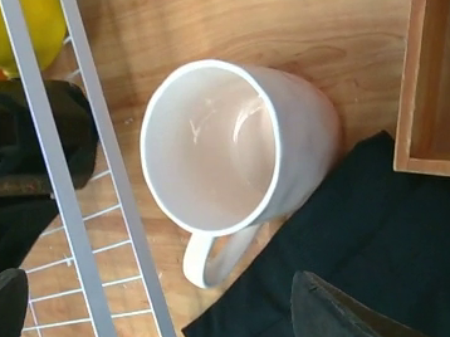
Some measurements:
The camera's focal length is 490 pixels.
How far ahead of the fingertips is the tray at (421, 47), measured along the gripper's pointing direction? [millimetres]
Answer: About 115 millimetres
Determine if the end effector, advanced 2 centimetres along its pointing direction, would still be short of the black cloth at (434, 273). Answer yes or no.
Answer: Yes
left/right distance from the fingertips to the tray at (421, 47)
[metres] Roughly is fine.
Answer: 0.11 metres to the right
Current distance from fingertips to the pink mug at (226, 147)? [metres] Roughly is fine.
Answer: About 0.19 metres
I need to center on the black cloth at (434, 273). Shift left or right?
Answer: Right
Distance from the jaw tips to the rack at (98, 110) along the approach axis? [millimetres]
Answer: About 200 millimetres
